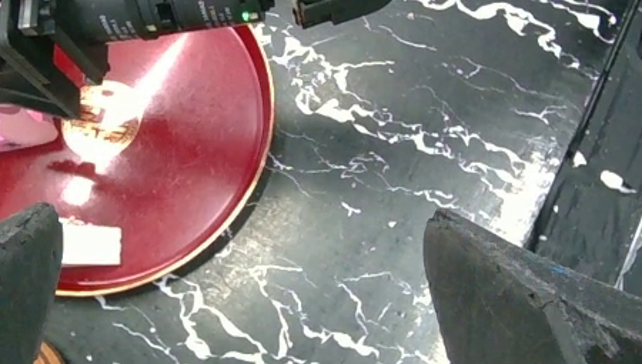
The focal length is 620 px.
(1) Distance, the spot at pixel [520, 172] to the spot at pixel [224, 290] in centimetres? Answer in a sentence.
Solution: The direct distance between the spot at pixel [520, 172] and the spot at pixel [224, 290] works out to 25.5cm.
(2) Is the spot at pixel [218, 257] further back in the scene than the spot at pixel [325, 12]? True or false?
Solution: True
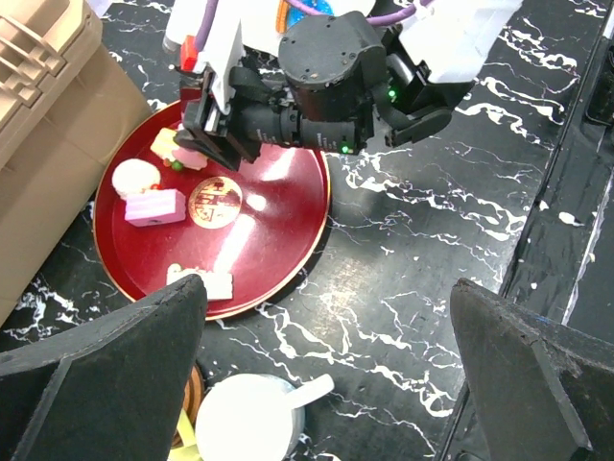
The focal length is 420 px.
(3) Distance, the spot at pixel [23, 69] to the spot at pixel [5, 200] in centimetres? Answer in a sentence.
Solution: The direct distance between the spot at pixel [23, 69] and the spot at pixel [5, 200] works out to 14.1cm.
